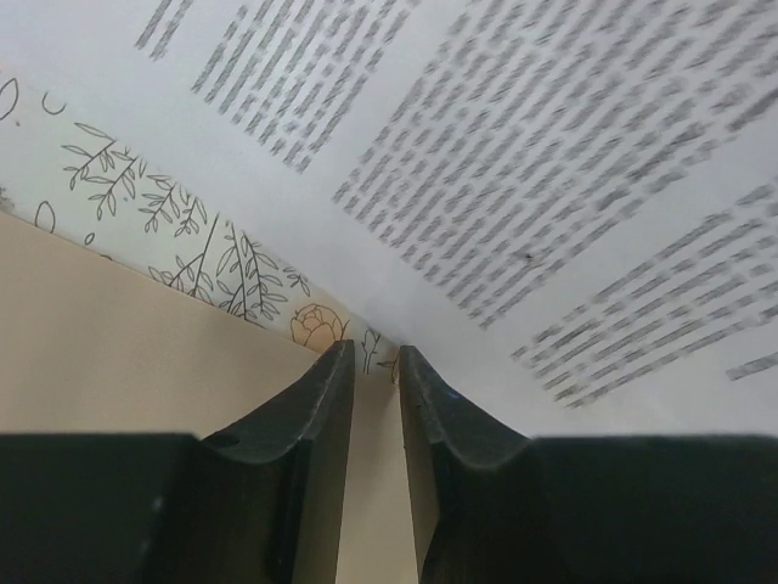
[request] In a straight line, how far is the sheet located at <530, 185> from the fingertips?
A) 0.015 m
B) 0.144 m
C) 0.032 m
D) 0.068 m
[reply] D)
